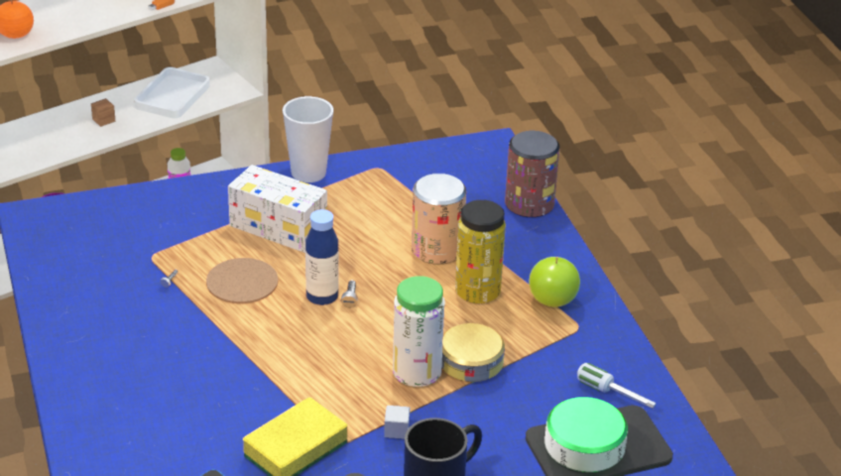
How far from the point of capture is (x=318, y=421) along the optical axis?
2099 millimetres

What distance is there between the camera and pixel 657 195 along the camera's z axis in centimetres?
362.4

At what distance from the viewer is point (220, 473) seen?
2.058 metres

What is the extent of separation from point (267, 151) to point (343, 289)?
1177 mm

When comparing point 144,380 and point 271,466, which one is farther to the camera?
point 144,380

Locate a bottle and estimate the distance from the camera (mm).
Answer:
[321,260], 2286 mm

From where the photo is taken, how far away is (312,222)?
2.265 meters

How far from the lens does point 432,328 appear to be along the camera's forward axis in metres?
2.145

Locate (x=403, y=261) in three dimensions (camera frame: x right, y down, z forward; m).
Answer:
(-0.025, 0.033, 2.417)

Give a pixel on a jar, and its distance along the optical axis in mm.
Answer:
[418, 331], 2141 mm

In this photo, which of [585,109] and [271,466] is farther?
[585,109]

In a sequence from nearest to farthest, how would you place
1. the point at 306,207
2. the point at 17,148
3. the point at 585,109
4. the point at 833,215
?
the point at 306,207 < the point at 17,148 < the point at 833,215 < the point at 585,109

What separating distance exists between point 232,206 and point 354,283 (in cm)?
23.0

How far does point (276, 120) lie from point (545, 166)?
1455mm

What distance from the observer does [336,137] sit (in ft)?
12.365

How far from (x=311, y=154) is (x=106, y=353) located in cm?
47.4

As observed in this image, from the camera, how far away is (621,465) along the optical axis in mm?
1791

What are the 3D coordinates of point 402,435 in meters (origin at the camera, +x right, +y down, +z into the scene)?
(-0.023, 0.245, 2.121)

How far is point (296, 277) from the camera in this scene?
2381 mm
